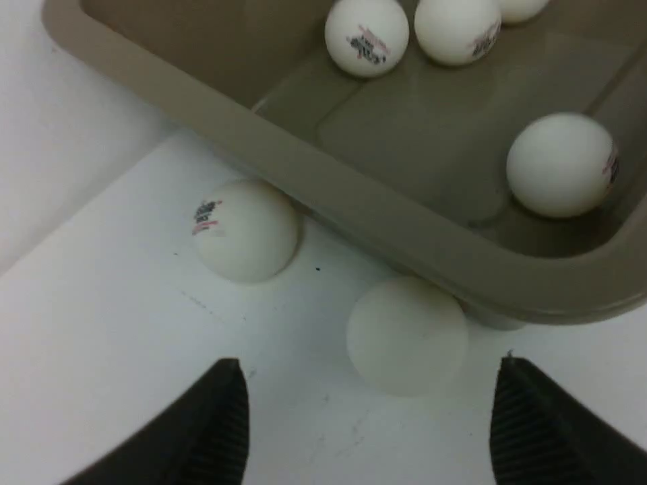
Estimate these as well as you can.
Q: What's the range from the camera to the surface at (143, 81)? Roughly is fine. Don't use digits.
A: Eight inches.
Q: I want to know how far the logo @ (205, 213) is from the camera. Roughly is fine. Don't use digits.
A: Nine inches.
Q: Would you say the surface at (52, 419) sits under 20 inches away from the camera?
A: Yes.
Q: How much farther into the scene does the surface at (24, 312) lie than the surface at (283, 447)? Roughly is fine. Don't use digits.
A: Two inches.
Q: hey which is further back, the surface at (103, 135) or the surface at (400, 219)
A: The surface at (103, 135).
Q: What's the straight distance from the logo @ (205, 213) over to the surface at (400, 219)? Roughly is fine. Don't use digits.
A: Four inches.
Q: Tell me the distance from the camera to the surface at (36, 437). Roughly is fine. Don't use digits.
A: Nine inches.
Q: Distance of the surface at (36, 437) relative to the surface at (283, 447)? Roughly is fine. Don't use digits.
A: Four inches.
